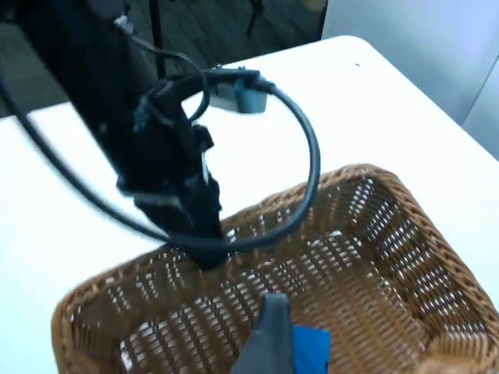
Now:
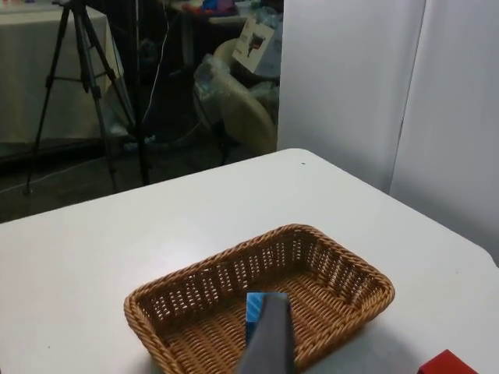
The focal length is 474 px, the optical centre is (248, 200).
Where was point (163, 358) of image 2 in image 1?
out of view
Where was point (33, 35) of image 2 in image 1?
out of view
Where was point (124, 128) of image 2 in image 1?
out of view
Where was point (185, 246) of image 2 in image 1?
hidden
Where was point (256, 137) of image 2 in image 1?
out of view
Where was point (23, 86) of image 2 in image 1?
out of view
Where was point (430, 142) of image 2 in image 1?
out of view
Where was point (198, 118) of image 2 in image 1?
out of view
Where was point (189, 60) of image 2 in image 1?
out of view
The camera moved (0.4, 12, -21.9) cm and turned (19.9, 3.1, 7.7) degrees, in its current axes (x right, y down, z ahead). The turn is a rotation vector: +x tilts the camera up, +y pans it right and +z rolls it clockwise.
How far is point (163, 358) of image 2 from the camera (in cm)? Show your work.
Same point in image 1: out of view, so can't triangulate
Depth ≈ 48.7 cm
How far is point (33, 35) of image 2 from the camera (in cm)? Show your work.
Same point in image 1: out of view, so can't triangulate
Depth ≈ 227.0 cm
